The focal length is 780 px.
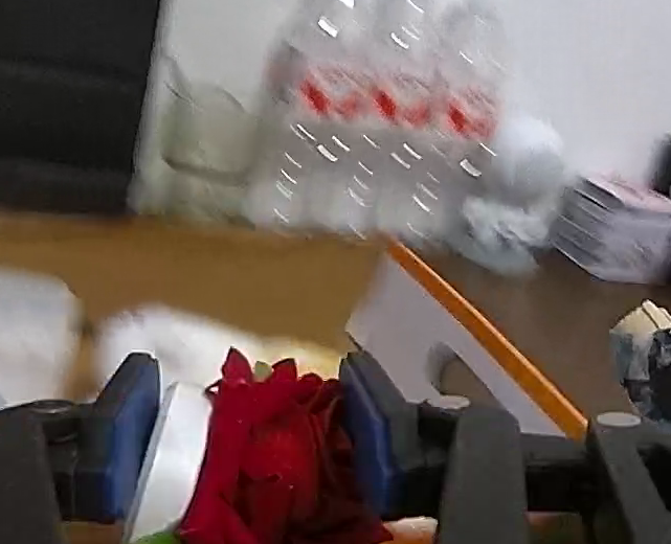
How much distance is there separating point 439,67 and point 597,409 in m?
0.298

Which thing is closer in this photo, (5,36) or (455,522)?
(455,522)

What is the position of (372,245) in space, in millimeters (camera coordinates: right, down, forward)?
(22, -16, 465)

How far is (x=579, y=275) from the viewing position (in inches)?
28.76

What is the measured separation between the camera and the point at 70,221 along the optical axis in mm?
386

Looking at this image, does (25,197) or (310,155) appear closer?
(25,197)

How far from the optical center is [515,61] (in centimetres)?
69.1

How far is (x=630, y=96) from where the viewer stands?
759mm

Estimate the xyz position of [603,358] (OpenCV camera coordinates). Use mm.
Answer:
(205, 69, 572)

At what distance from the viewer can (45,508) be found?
0.076 m

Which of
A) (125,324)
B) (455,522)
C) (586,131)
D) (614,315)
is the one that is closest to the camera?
(455,522)

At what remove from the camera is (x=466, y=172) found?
2.204 feet

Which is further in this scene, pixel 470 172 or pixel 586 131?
pixel 586 131

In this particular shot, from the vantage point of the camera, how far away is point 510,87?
702mm

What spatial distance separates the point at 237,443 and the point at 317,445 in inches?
0.54

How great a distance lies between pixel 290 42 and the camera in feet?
1.910

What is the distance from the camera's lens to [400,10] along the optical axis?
23.54 inches

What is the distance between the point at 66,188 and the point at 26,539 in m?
0.436

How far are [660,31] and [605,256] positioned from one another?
241 mm

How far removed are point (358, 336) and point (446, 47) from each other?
27.5 centimetres

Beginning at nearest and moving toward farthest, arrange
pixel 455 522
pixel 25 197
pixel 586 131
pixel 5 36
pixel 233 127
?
pixel 455 522
pixel 5 36
pixel 25 197
pixel 233 127
pixel 586 131

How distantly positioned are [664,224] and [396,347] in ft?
1.398

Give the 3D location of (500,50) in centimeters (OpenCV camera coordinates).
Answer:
(14.2, -18.3, 63.3)
